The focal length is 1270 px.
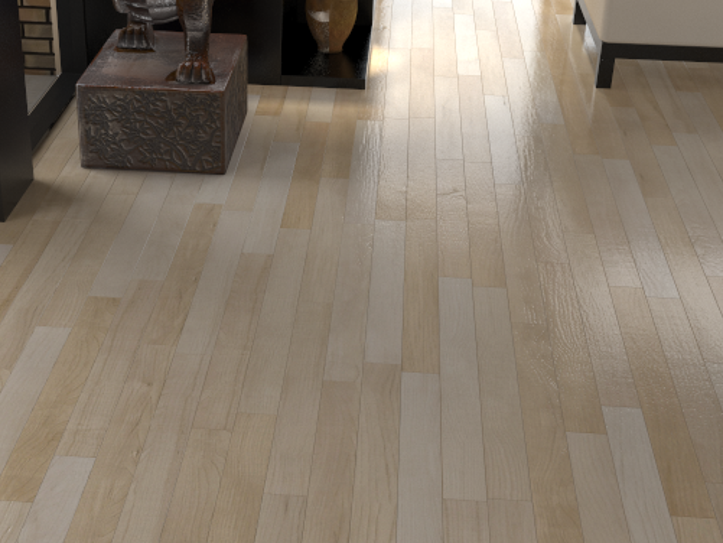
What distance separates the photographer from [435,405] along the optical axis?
10.5 feet

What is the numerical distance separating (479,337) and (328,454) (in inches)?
27.8

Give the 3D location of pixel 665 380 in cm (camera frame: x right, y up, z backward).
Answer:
(79, -29, -335)

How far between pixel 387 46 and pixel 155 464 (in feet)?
10.9

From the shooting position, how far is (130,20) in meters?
4.74

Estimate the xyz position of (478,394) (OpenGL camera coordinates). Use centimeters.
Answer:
(30, -31, -324)

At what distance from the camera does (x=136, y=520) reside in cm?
273

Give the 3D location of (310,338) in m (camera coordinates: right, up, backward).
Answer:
(-0.14, -0.18, -3.46)

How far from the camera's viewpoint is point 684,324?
3.63 meters

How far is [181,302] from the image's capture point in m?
3.61

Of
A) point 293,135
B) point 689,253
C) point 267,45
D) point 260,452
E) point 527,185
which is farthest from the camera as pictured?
point 267,45

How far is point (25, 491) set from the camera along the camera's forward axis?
280 centimetres

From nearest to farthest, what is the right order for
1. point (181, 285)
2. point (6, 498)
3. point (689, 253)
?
point (6, 498) → point (181, 285) → point (689, 253)

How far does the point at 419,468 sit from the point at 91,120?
6.65ft

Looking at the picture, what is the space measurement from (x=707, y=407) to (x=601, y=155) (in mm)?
1694

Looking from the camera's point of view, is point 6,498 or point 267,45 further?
point 267,45

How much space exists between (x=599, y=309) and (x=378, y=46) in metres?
2.51

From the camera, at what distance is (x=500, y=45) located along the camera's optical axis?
5.92m

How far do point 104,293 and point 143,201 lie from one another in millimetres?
658

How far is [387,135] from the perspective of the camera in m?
4.86

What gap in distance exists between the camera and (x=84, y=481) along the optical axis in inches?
112

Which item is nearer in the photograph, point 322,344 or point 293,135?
point 322,344
